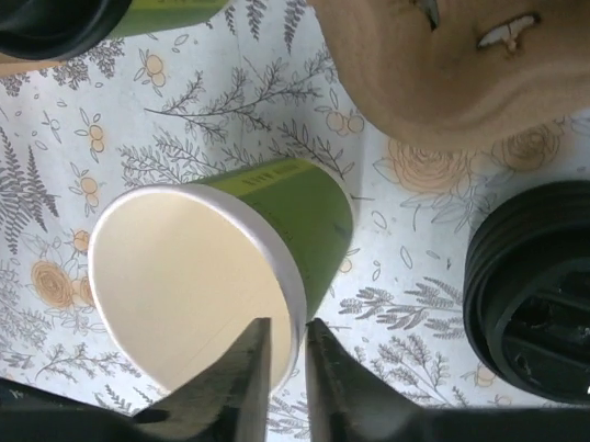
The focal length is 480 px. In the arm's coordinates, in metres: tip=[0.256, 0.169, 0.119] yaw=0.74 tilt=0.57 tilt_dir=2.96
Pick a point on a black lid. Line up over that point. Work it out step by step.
Black lid: pixel (37, 30)
Going straight down, the gripper lands at: (315, 289)
Gap right in the image ≈ -0.079 m
Gap up in the image ≈ 0.086 m
Image right, in the arm's axes = (cos(yaw), sin(yaw)) = (cos(0.74), sin(0.74)) = (0.738, 0.674)
Image up, in the arm's axes = (-sin(yaw), cos(yaw)) = (-0.674, 0.738)
Move = gap right × image right + gap up × image up = -0.079 × (0.738, 0.674) + 0.086 × (-0.674, 0.738) = (-0.116, 0.010) m
New position = tip + move = (0.256, 0.169) + (-0.116, 0.010) = (0.140, 0.179) m
Length of the move = √((-0.116)² + 0.010²) = 0.116 m
Lined up before the move (within 0.02 m)? 0.116 ≥ 0.02, so no
